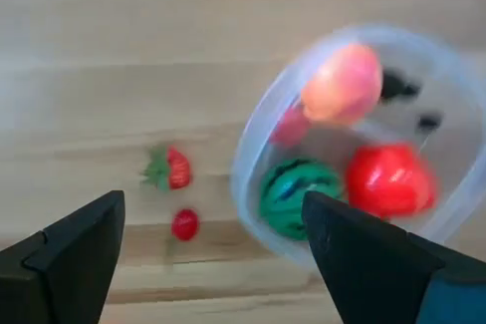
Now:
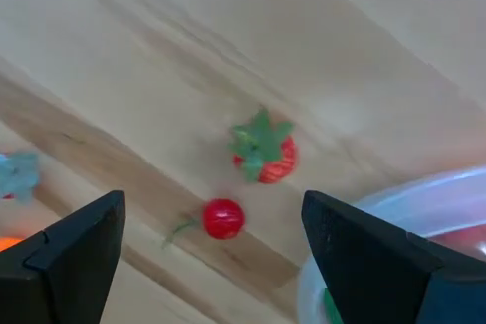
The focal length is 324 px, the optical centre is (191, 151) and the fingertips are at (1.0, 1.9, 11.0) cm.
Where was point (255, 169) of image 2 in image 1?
[166, 184]
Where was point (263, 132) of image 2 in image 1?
[157, 160]
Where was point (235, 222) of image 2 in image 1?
[192, 221]
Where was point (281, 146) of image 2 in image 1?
[168, 161]
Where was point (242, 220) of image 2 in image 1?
[195, 217]
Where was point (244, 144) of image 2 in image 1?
[154, 175]
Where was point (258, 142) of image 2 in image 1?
[158, 168]
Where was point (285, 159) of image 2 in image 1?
[177, 165]
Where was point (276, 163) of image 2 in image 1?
[174, 172]
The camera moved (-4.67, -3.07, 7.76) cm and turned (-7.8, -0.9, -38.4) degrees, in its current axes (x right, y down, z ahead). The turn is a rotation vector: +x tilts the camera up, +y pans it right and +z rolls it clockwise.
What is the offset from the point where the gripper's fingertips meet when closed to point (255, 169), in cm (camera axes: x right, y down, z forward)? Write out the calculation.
In image 1: (166, 184)
Lens distortion: small
Corrected for the turn = (166, 184) rotated by (7.8, 0.9, 38.4) degrees = (170, 122)
Parallax in x = 170 - 255 = -85 px
Pixels from centre = 170 - 191 = -21 px
Depth = (focal length · move right - pixels from centre · move ahead) / parallax = (324 · (-4.67) - (-21) · 7.76) / (-85) = (-1513.08 - (-162.96)) / (-85) = -1350.12 / (-85) = 15.9 cm
Right of the camera = (x - centre x) · depth / focal length = (255 - 191) · 15.9 / 324 = 3.1 cm
Down from the camera = (y - centre y) · depth / focal length = (169 - 151) · 15.9 / 324 = 0.9 cm
Offset = (right, down, depth) - fingertips = (3.1, 0.9, 15.9) - (1.0, 1.9, 11.0) = (2.1, -1.0, 4.9) cm
Between the fingers? no
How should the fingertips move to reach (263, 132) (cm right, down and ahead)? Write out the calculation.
In image 1: (157, 160)
Lens distortion: small
Corrected for the turn = (157, 160) rotated by (7.8, 0.9, 38.4) degrees = (178, 97)
Parallax in x = 178 - 263 = -85 px
Pixels from centre = 178 - 191 = -13 px
Depth = (focal length · move right - pixels from centre · move ahead) / parallax = (324 · (-4.67) - (-13) · 7.76) / (-85) = (-1513.08 - (-100.88)) / (-85) = -1412.2 / (-85) = 16.6 cm
Right of the camera = (x - centre x) · depth / focal length = (263 - 191) · 16.6 / 324 = 3.7 cm
Down from the camera = (y - centre y) · depth / focal length = (132 - 151) · 16.6 / 324 = -1.0 cm
Offset = (right, down, depth) - fingertips = (3.7, -1.0, 16.6) - (1.0, 1.9, 11.0) = (2.7, -2.9, 5.6) cm
Between the fingers? no
